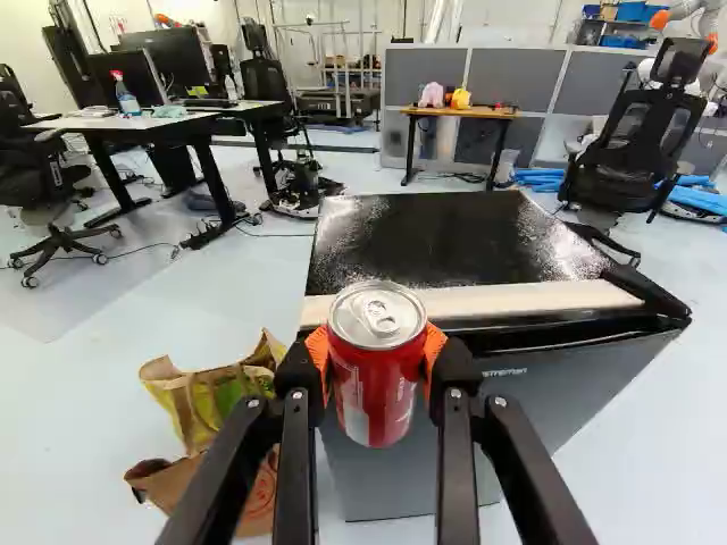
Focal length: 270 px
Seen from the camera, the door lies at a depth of 37.5 cm.
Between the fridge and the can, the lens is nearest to the can.
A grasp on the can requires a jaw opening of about 4.7 cm.
